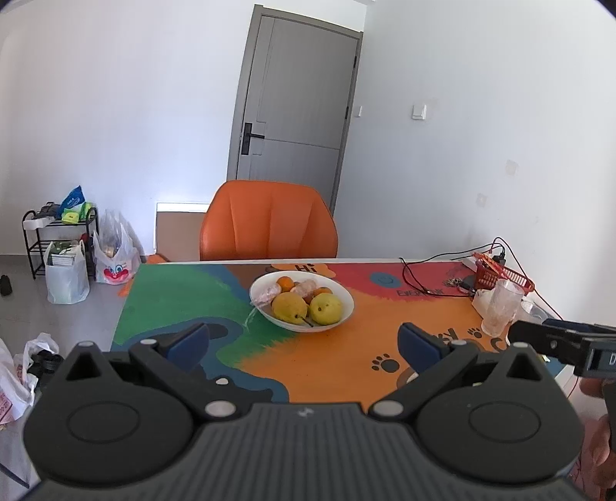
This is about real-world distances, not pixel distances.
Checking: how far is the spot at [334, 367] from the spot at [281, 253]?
approx. 25.0 in
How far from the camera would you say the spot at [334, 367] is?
approx. 17.1 in
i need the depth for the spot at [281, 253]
approx. 40.3 in
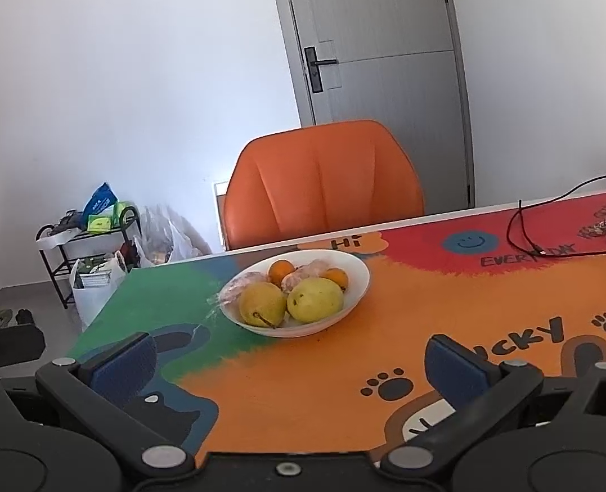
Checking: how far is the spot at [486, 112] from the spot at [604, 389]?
approx. 78.0 in
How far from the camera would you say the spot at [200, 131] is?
approx. 81.5 in
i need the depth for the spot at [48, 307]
approx. 89.1 in
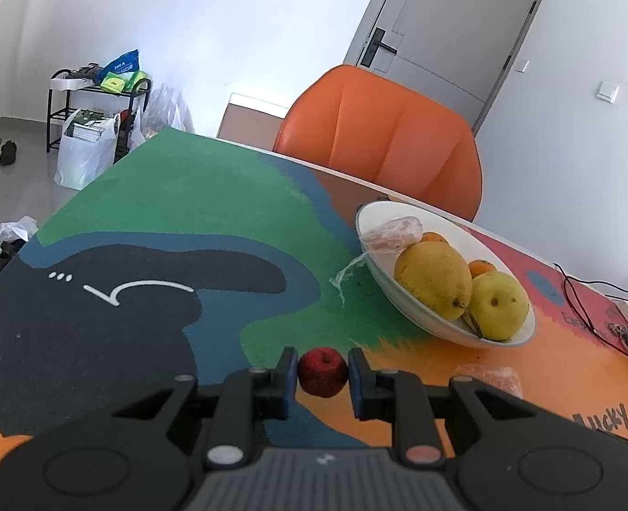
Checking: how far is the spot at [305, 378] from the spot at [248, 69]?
approx. 72.0 in
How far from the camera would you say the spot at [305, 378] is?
approx. 5.0 in
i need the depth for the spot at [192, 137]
approx. 16.9 in
